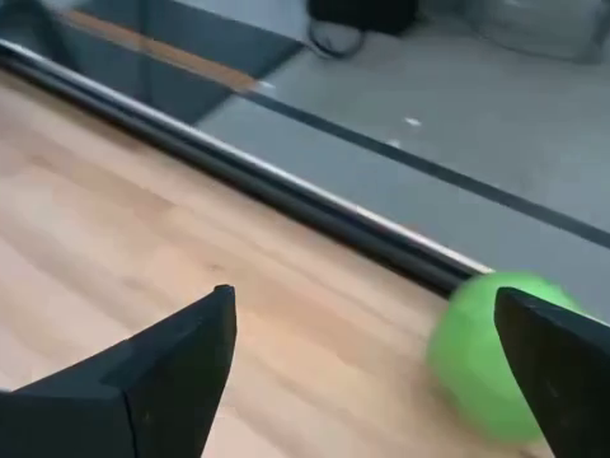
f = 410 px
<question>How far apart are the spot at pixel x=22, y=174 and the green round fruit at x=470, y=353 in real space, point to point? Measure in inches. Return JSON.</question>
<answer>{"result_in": 14.9}</answer>
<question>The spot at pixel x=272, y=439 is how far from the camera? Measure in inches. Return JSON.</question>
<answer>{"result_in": 8.6}</answer>
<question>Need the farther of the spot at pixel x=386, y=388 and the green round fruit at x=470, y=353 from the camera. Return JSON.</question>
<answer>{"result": "spot at pixel x=386, y=388"}</answer>
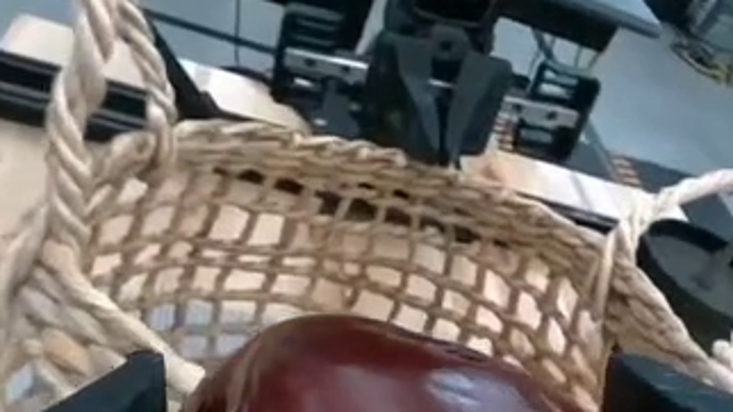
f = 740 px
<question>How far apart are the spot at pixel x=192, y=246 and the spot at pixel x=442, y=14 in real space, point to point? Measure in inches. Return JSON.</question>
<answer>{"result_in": 7.6}</answer>
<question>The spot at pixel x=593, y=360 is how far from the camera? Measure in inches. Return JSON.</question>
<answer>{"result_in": 14.9}</answer>
